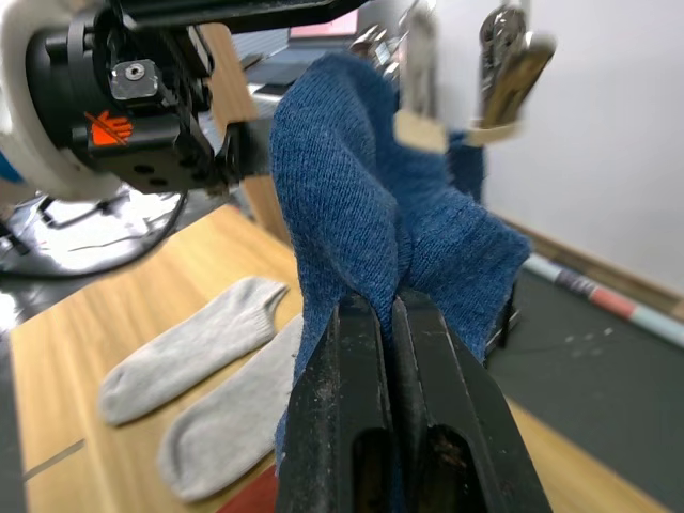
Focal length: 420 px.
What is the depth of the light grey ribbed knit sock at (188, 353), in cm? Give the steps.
Actual span ≈ 19.7 cm
Edge pixels: (101, 412), (286, 289)
Span in the image = √((286 - 101)² + (412 - 289)²) = 222 px
Depth = focal length × actual span / span in the image = 420 × 19.7 / 222 = 37.3 cm
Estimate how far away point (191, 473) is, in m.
0.298
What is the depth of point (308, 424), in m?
0.060
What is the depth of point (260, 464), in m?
0.299
